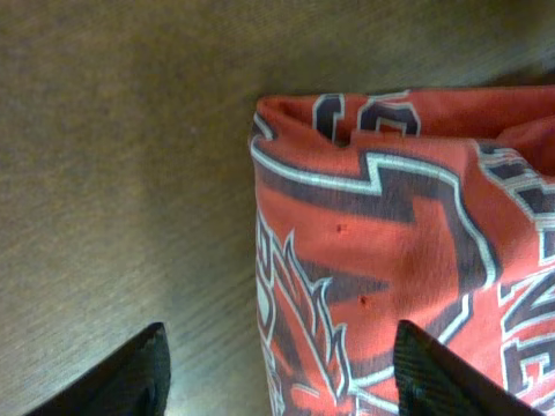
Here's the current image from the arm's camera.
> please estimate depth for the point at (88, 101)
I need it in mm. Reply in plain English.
In this image, the depth of the point at (88, 101) is roughly 142 millimetres.
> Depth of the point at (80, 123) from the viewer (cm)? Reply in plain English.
Along the camera's viewing axis, the point at (80, 123) is 14.3 centimetres out.
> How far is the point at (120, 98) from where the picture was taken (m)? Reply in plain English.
Seen from the camera, the point at (120, 98) lies at a depth of 0.143 metres.
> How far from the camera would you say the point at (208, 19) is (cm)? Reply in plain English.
Along the camera's viewing axis, the point at (208, 19) is 14.1 centimetres out.
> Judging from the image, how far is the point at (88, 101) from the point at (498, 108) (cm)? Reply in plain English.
Going straight from the point at (88, 101) to the point at (498, 108) covers 17.4 centimetres.
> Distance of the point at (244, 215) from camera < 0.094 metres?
no
